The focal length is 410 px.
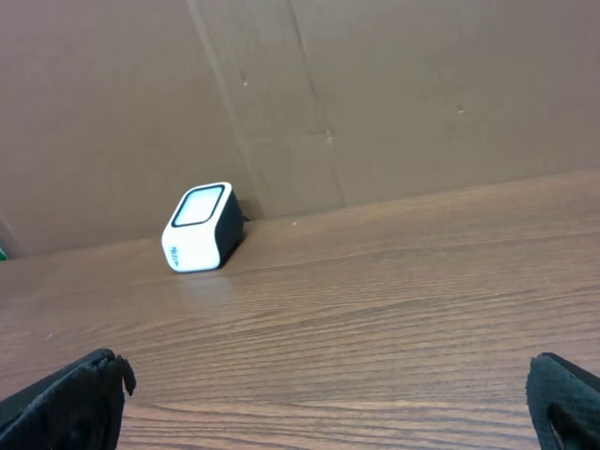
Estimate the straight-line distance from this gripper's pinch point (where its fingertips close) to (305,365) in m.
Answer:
0.286

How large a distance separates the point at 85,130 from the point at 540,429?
32.22 inches

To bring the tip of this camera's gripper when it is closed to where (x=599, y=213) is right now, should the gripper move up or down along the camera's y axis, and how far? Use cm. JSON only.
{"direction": "up", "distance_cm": 4.8}

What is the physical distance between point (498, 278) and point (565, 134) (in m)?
0.269

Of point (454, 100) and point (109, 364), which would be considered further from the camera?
point (454, 100)

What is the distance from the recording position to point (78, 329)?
0.560m

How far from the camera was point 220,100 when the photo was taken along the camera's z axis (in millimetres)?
642

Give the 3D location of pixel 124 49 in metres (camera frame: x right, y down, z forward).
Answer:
(-0.271, -0.273, 0.650)

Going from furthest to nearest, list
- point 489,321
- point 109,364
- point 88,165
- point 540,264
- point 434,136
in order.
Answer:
point 88,165 → point 434,136 → point 540,264 → point 489,321 → point 109,364

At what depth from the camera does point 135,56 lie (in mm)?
650

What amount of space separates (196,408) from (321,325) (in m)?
0.135

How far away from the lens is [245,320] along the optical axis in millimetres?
457

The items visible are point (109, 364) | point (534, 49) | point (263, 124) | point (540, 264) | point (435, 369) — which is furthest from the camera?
point (263, 124)

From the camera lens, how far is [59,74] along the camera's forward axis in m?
0.708

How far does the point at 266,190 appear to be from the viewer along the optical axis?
0.693m

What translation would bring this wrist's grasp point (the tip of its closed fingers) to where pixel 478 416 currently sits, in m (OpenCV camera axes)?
(0.114, 0.098, 0.173)

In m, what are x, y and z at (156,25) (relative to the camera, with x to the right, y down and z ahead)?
(-0.210, -0.295, 0.614)

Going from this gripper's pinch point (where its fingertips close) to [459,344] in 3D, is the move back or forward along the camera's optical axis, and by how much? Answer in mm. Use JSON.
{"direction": "forward", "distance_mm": 236}

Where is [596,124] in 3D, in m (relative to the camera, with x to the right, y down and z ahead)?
(0.391, -0.133, 0.497)

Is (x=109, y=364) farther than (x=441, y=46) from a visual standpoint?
No

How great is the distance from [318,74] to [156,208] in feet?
1.319

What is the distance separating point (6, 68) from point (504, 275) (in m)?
0.847

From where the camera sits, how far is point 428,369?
318 mm

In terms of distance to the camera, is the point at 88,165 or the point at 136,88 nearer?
the point at 136,88

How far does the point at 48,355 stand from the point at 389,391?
1.413ft

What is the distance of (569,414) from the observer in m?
0.074

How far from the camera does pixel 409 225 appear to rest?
539mm
